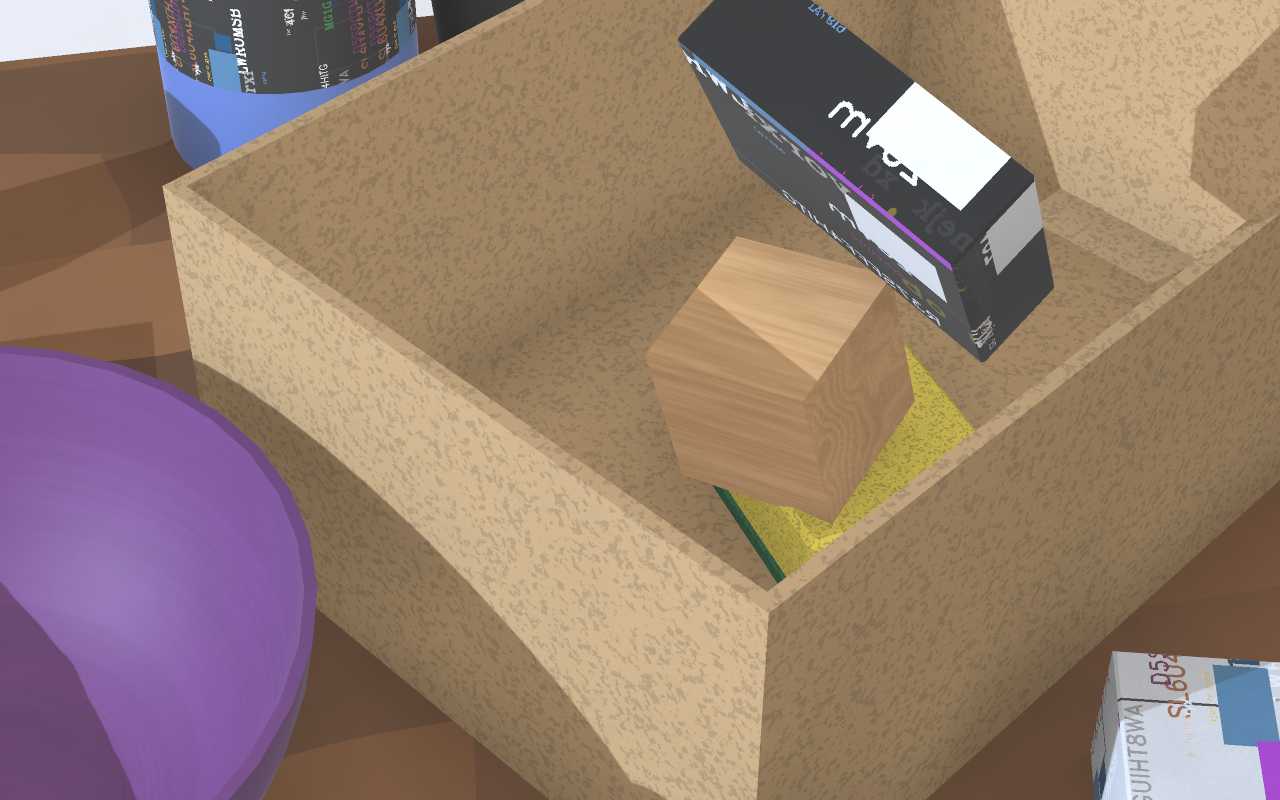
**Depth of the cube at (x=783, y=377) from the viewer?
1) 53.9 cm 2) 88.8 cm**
1) 53.9 cm

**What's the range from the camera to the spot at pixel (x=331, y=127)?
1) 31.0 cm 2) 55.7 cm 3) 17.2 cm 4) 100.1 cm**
2) 55.7 cm

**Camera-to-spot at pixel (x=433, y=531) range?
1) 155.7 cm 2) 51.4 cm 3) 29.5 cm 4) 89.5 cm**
2) 51.4 cm

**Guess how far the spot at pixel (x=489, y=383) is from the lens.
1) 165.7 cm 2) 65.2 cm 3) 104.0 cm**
2) 65.2 cm

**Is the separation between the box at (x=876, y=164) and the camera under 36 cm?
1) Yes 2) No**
2) No

